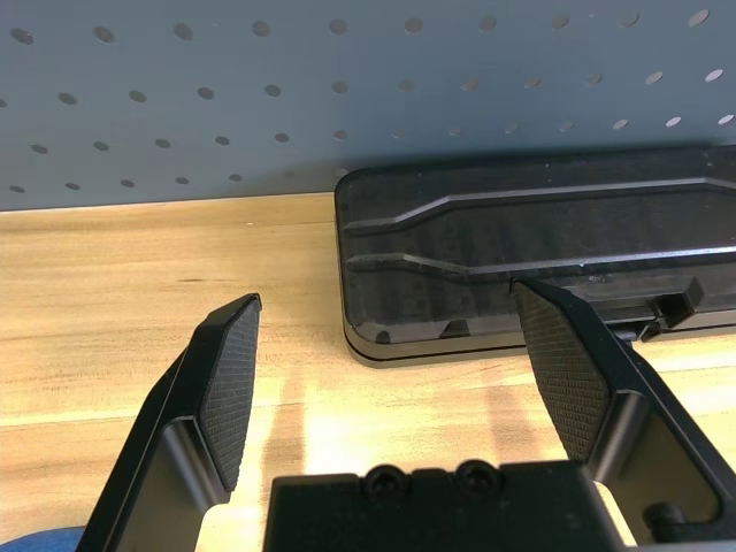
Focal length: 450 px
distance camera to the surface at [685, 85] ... 9.5 inches
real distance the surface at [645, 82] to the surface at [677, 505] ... 9.3 inches
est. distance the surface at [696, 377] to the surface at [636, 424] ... 7.2 inches
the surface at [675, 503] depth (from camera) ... 2.8 inches
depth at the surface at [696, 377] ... 8.7 inches
